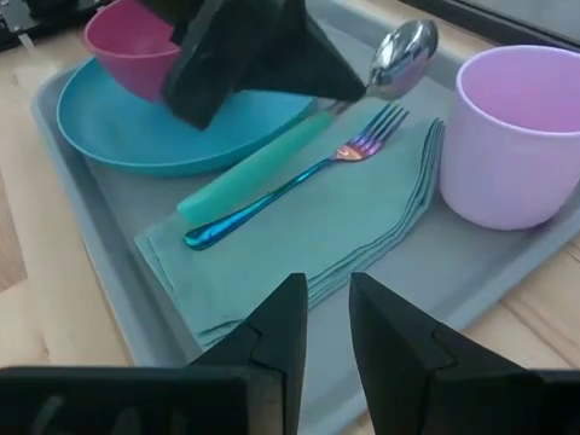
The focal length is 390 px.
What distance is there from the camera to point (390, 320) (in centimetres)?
7.5

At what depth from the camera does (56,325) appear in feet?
0.85

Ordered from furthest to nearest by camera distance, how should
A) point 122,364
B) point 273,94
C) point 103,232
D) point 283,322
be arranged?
1. point 273,94
2. point 103,232
3. point 122,364
4. point 283,322

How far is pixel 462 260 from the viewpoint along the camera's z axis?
0.842ft

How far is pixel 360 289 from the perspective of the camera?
0.309ft

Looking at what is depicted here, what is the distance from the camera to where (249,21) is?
0.14 meters

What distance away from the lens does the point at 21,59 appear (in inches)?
19.85

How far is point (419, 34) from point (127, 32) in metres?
0.27

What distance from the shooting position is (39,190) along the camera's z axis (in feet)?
1.13

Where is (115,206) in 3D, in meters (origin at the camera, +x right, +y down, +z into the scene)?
(-0.142, -0.009, 0.318)

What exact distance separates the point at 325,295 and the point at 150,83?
22.0 cm

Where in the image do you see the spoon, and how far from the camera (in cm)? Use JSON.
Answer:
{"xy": [404, 54], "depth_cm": 23.3}

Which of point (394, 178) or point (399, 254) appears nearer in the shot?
point (399, 254)

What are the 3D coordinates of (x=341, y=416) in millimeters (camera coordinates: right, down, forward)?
(27, 104, 204)

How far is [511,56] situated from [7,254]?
0.38m

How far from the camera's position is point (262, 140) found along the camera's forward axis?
12.15 inches

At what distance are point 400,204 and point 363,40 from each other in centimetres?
24.2

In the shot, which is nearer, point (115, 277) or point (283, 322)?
point (283, 322)
